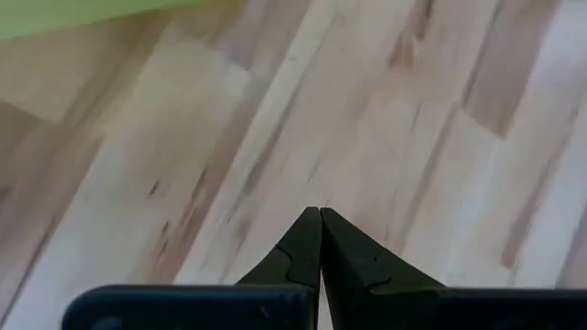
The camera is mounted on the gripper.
[request] Quick check: how far is the surface at (190, 198) from the surface at (448, 171) (centimeters)? Roughly is fine.
[reply] roughly 13 cm
[request] is the camera less than 7 cm away from the surface at (397, 199)
[reply] No
[request] Quick one: how much further out is the surface at (448, 171) than the surface at (123, 199) (centimeters)? Roughly is fine.
[reply] The surface at (448, 171) sits 5 cm further back.
[request] distance from the surface at (154, 147) to the surface at (244, 125) (centimeters)? Roughly is fine.
[reply] I get 3 cm.
[request] Any idea how far the surface at (123, 199) is from the surface at (7, 161) (centimeters)? Roughly is fine.
[reply] My estimate is 4 cm.
[request] Please tell me the depth of the surface at (154, 147) as seen from the camera. [centimeters] Roughly is fine.
[reply] 11 cm, roughly.
[request] Estimate the camera's range to the surface at (244, 125). [centimeters] Roughly is fine.
[reply] Its depth is about 13 cm.
[request] What's the camera's distance to the surface at (190, 198) (centimeters)? Roughly is fine.
[reply] It's roughly 12 cm from the lens.
